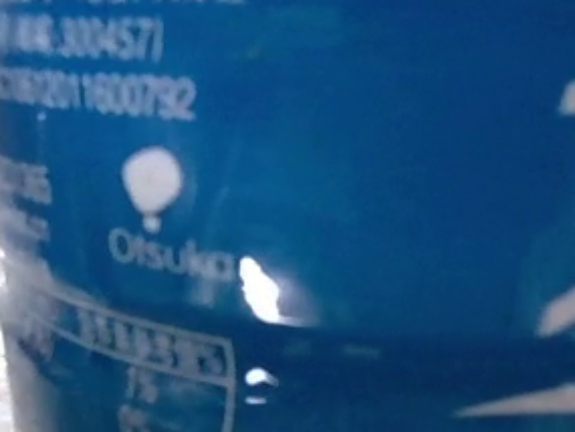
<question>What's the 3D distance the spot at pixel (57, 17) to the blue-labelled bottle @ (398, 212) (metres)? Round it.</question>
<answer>Roughly 0.03 m.</answer>
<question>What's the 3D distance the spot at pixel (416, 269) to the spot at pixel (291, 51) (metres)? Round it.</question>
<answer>Roughly 0.02 m.</answer>
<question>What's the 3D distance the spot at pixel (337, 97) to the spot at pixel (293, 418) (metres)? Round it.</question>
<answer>Roughly 0.03 m.</answer>
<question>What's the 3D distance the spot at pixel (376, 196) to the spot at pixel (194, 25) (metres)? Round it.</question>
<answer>Roughly 0.02 m.</answer>
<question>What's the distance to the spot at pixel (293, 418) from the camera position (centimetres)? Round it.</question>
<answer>Depth: 7 cm.</answer>
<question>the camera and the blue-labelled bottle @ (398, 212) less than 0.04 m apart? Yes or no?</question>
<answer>no</answer>
